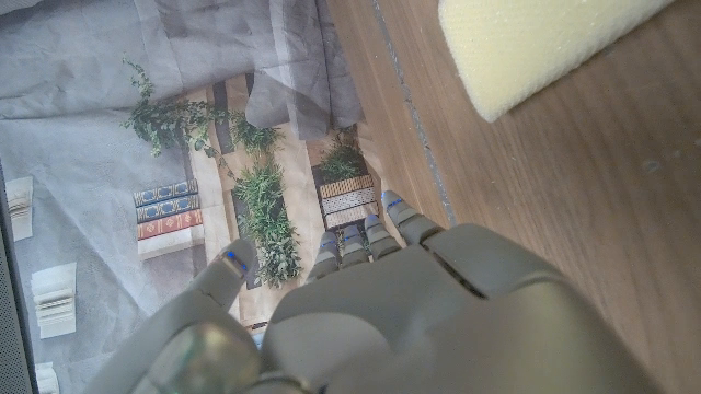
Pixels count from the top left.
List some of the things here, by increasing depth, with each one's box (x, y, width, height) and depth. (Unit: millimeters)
1. yellow sponge cloth: [439, 0, 234, 121], 119 mm
2. crumpled printed gray sheet: [0, 0, 361, 394], 591 mm

